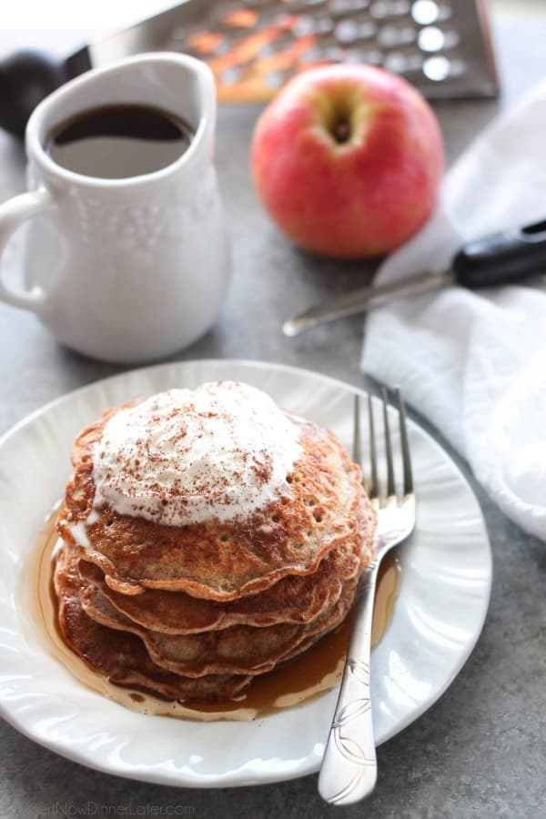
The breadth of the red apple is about 9.3 centimetres.
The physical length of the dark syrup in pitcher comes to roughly 6.4 centimetres.
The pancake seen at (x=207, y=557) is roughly 11.8 centimetres across.
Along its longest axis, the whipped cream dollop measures 7.5 centimetres.
